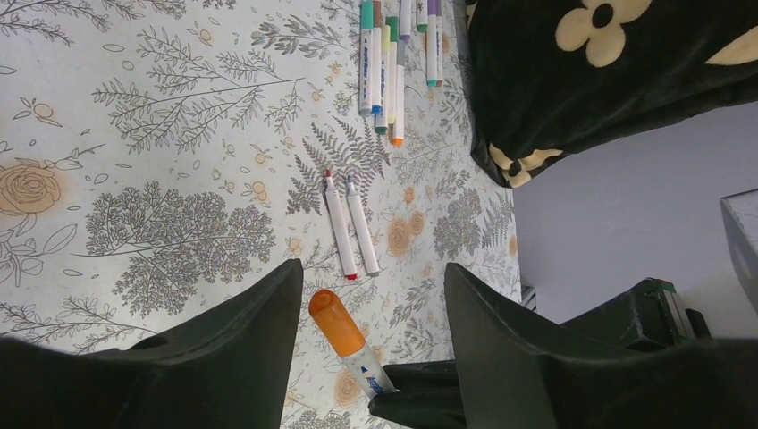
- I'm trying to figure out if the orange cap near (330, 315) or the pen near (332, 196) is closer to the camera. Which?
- The orange cap
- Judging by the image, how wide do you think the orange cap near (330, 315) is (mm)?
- 12 mm
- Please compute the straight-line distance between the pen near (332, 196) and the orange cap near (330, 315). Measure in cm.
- 23.0 cm
